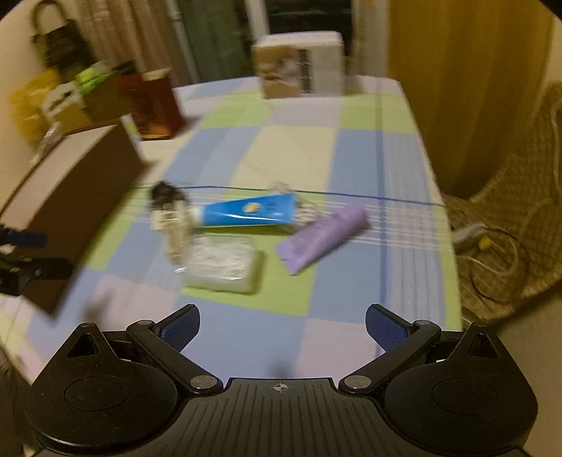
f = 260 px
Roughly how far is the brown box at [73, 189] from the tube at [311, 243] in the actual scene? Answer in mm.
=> Approximately 349 millimeters.
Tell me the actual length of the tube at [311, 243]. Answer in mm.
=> 107 millimeters end to end.
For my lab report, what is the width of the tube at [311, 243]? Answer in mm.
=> Something like 35 millimeters.
